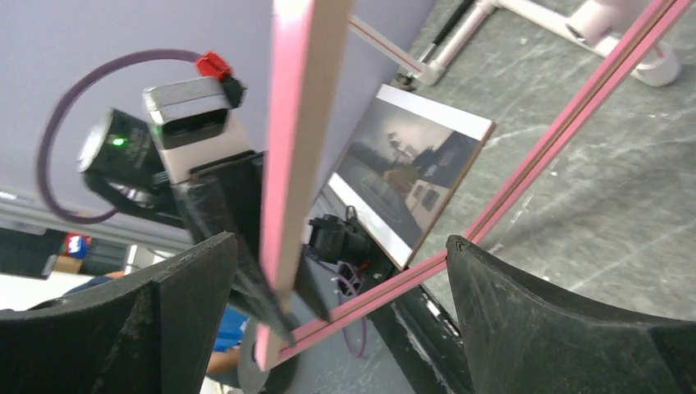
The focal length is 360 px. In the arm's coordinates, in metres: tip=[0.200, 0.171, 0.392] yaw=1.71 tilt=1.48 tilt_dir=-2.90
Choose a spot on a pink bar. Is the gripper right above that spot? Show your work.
Pink bar: pixel (359, 307)
Spot straight below the gripper: (650, 342)
Gap right in the picture ~ -0.142 m
Gap up in the picture ~ 0.022 m
Picture right, in the arm's axes = (cos(yaw), sin(yaw)) = (cos(1.71), sin(1.71)) = (-0.139, 0.990)
Picture up, in the arm's axes = (-sin(yaw), cos(yaw)) = (-0.990, -0.139)
Move = gap right * picture right + gap up * picture up = -0.142 * (-0.139, 0.990) + 0.022 * (-0.990, -0.139) = (-0.002, -0.144) m
New position = tip + move = (0.200, 0.171) + (-0.002, -0.144) = (0.198, 0.027) m
Length of the move = sqrt((-0.002)**2 + (-0.144)**2) = 0.144 m
Lined up (within 0.02 m)? 0.144 >= 0.02, so no
